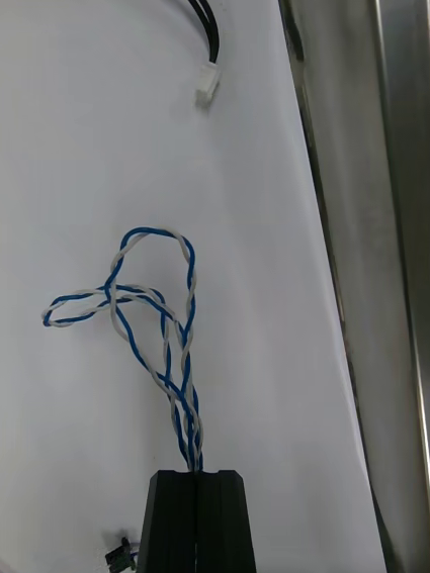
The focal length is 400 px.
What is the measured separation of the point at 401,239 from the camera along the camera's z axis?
0.10m

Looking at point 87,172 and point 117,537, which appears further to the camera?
point 117,537

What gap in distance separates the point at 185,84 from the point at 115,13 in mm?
25

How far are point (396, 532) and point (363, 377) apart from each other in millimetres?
66

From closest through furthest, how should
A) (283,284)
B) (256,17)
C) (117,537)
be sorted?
(256,17), (283,284), (117,537)

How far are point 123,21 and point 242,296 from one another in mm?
85

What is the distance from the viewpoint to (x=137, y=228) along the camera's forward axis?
12.2 centimetres

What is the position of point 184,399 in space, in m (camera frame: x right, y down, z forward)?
(-0.011, 0.040, 0.141)

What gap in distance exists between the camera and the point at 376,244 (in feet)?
0.34

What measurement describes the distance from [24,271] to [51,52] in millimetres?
65

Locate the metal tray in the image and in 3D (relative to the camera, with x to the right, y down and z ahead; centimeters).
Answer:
[400, 270], at (4.5, -0.4, 9.9)

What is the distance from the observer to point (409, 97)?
0.09 metres

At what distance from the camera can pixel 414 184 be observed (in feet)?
0.30

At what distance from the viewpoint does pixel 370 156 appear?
0.312 ft

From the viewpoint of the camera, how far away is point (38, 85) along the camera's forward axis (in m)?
0.11

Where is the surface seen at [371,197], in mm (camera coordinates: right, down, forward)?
(39, -22, 100)

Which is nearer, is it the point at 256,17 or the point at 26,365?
the point at 256,17

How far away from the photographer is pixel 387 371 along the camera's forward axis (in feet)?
0.40
